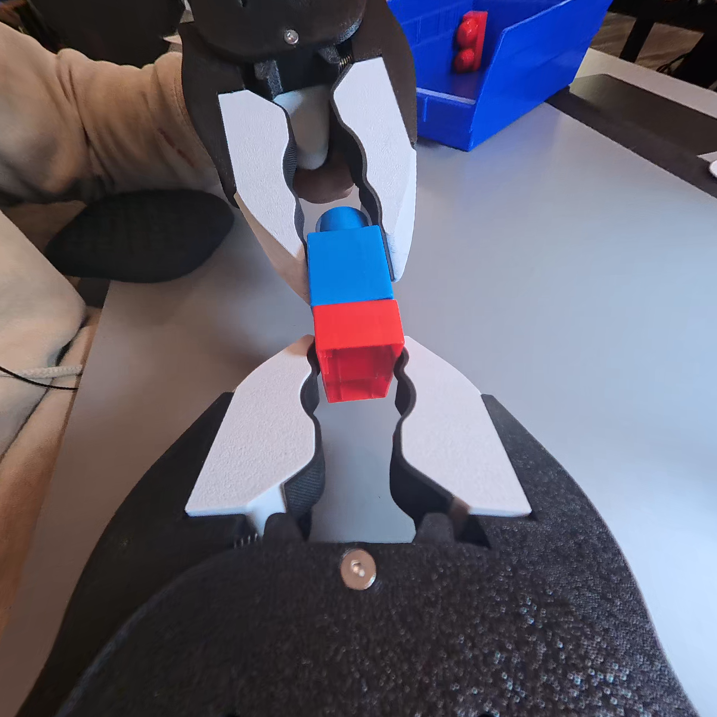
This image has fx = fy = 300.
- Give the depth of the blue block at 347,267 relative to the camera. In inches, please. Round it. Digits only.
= 5
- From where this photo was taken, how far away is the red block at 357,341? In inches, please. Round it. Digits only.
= 4
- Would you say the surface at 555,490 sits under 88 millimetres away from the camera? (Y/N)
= Y
